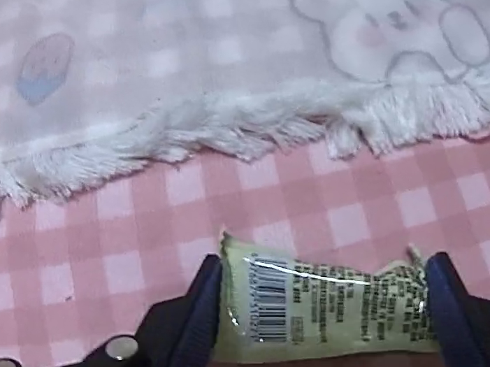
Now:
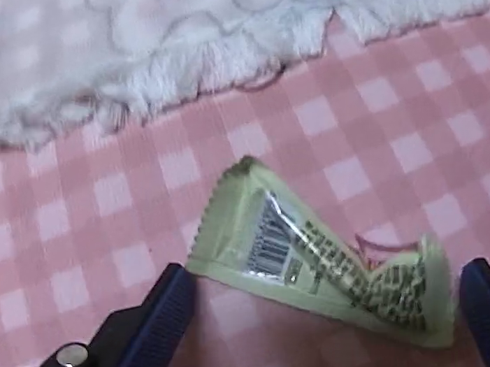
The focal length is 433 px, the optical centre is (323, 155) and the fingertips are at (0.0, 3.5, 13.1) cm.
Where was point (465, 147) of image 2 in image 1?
out of view
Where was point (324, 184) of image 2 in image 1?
out of view
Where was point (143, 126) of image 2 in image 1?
[378, 158]
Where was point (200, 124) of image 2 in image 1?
[433, 166]
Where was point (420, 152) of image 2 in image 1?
out of view
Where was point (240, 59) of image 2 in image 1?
[467, 109]
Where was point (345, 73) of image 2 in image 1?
out of view
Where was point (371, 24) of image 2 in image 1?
out of view
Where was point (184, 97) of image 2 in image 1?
[421, 137]
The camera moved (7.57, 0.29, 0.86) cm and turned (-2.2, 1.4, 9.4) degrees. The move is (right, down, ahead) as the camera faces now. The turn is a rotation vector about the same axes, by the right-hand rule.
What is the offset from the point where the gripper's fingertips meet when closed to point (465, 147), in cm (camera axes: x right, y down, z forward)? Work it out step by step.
Same point in image 1: out of view, so can't triangulate
Estimated depth ≈ 14.6 cm
Right of the camera ≈ 5.0 cm
Down from the camera ≈ -0.3 cm
Offset = (right, down, depth) − fingertips = (5.0, -0.3, 14.6) − (0.0, 3.5, 13.1) = (5.0, -3.8, 1.5) cm
Between the fingers? no
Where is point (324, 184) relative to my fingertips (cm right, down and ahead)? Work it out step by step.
Same point in image 1: out of view, so can't triangulate
Estimated depth ≈ 13.6 cm
Right of the camera = (x − centre x) × depth ÷ focal length = (324 − 323) × 13.6 ÷ 433 = 0.0 cm
Down from the camera = (y − centre y) × depth ÷ focal length = (184 − 155) × 13.6 ÷ 433 = 0.9 cm
Offset = (right, down, depth) − fingertips = (0.0, 0.9, 13.6) − (0.0, 3.5, 13.1) = (0.0, -2.6, 0.5) cm
Between the fingers? no
